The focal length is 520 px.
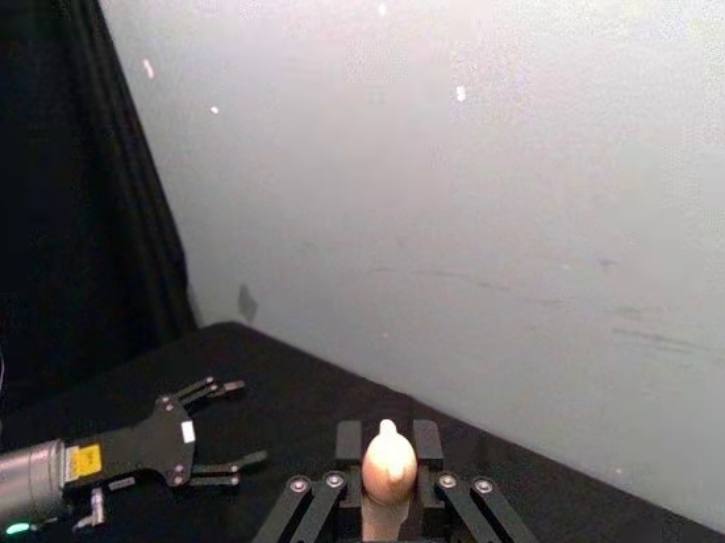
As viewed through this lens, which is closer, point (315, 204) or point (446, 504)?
point (446, 504)

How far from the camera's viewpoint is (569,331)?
469 millimetres

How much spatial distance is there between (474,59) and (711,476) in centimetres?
39.8

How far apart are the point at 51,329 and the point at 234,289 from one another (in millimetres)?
349

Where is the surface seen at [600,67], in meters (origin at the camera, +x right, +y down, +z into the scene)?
(0.172, -0.147, 0.372)

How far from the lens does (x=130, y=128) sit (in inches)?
37.21

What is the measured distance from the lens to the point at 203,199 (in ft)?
2.92

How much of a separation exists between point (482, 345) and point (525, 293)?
0.292ft

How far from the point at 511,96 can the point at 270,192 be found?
40.0cm

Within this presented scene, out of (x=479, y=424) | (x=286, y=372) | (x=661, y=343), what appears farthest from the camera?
(x=286, y=372)

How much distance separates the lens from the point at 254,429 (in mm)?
649

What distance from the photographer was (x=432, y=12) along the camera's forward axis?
45.2 cm

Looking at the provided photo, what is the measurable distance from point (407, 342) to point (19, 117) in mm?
752

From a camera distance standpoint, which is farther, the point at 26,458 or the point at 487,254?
the point at 487,254

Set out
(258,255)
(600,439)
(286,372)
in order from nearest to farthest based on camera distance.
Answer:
(600,439)
(286,372)
(258,255)

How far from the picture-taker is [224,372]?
31.14 inches

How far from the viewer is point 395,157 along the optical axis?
545 millimetres

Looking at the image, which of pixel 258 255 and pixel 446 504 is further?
pixel 258 255

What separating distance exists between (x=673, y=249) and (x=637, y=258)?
27 millimetres

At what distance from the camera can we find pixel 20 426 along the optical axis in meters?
0.72

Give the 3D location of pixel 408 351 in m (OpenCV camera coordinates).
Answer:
(0.057, 0.099, 0.641)

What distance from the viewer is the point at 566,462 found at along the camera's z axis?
0.52 m

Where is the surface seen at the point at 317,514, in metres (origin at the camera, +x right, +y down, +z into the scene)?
(-0.010, 0.057, 0.121)
